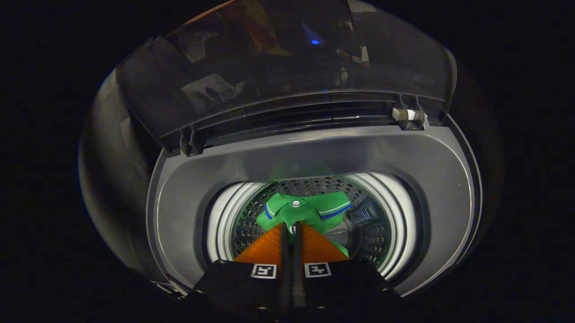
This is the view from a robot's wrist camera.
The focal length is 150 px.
what depth is pixel [322, 229] at
(in cm) Just the number. Answer: 13.2
In terms of distance to the camera, which is greater: pixel [294, 205] or pixel [323, 242]? Answer: pixel [294, 205]
Depth to pixel [324, 199], please. (in cm) Just the number. Answer: 15.3
Give an estimate of the distance between pixel [271, 253] and pixel [252, 249]. (in cm) Just the number. Answer: 1.5
How far does the camera sit from pixel [252, 249], in cm? Just the number. Answer: 8.6
Tell me how far into the scene pixel [274, 243] sits, measured from the camera. (in cm) Just the number. Answer: 9.6
If I'm looking through this camera, how far away is pixel [271, 253], in cm? Just the number. Answer: 8.2
